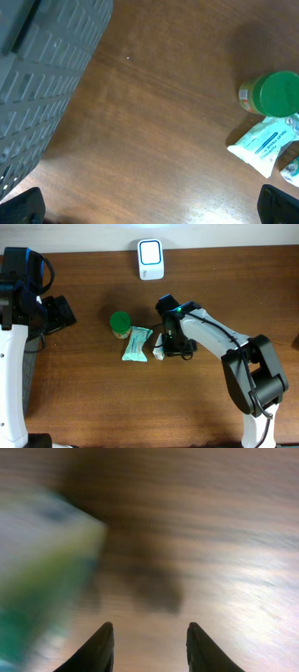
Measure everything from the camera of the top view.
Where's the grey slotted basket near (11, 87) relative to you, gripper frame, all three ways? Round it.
Left by 11cm, up by 2cm, forward by 9cm.
